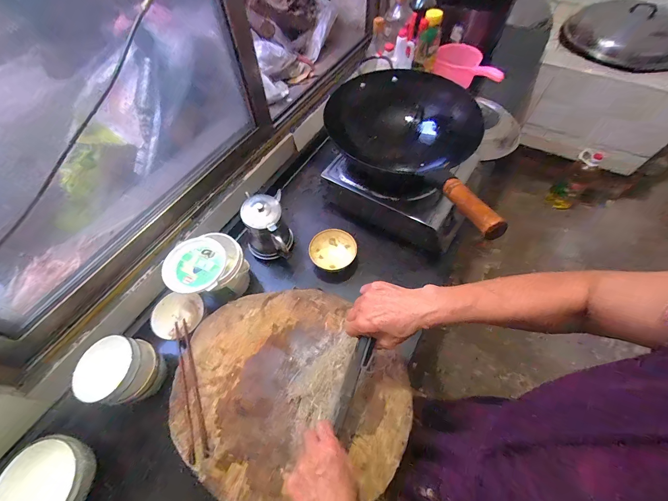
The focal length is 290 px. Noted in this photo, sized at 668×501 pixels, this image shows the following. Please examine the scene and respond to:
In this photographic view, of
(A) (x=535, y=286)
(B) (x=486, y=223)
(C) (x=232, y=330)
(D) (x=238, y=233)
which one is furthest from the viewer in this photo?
(D) (x=238, y=233)

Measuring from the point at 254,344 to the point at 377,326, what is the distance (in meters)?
0.28

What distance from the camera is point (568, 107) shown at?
4.368 feet

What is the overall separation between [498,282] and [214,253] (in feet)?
1.72

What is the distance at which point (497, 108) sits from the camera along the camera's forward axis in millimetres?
931

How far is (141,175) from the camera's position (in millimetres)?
743

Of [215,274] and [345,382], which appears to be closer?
[345,382]

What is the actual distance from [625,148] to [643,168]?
20.7 cm

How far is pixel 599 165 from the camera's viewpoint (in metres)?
1.52

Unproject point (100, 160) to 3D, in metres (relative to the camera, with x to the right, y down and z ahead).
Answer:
(-0.660, -0.254, 0.808)

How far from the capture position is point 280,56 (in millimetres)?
924

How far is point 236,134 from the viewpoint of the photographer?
0.79 meters

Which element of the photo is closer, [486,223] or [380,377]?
[486,223]

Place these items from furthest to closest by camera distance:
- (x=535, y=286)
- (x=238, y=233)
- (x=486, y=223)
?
(x=238, y=233) > (x=486, y=223) > (x=535, y=286)

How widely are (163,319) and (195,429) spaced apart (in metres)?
0.26

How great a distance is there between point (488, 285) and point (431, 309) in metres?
0.09

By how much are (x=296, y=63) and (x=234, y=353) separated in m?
0.93

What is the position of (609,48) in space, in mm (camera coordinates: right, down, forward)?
(1217, -895, 1275)

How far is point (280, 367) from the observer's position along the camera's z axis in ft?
1.75

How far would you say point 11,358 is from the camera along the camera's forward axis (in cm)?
46.7

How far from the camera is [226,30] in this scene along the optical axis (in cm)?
59.1

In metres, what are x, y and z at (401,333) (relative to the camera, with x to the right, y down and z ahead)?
(0.092, 0.114, 0.391)

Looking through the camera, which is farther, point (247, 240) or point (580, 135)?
point (580, 135)
